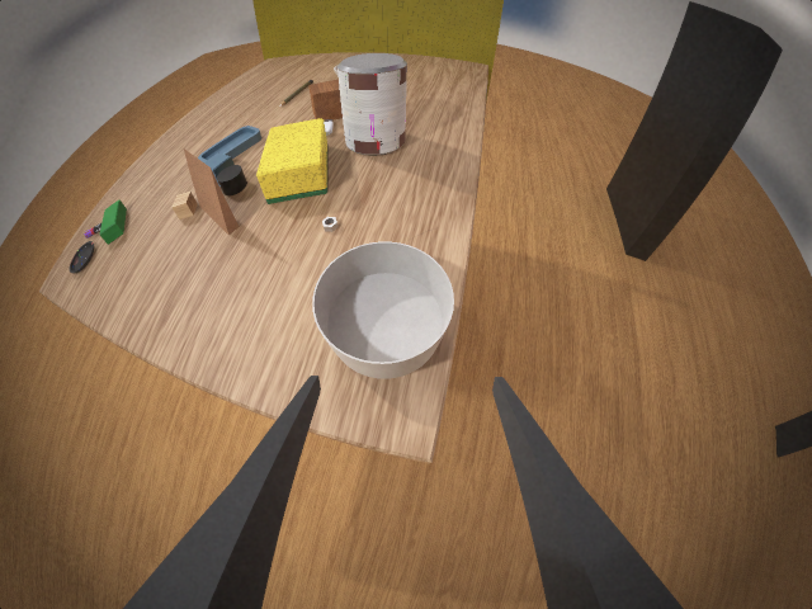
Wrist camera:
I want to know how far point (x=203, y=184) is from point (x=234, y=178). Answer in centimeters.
4.7
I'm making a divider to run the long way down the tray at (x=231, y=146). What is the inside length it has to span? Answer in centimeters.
8.1
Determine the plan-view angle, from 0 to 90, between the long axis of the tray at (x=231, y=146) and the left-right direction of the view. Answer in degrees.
54
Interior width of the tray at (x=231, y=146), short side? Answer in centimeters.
3.7
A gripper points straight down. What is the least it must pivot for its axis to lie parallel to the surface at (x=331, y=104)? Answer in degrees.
0
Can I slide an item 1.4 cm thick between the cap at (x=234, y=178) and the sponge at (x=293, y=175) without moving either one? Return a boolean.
True
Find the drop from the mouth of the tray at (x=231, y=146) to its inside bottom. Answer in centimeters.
0.8
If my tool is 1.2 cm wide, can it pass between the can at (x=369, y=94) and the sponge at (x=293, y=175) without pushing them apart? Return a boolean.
True
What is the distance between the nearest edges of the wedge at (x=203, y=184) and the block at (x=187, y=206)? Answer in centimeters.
0.6
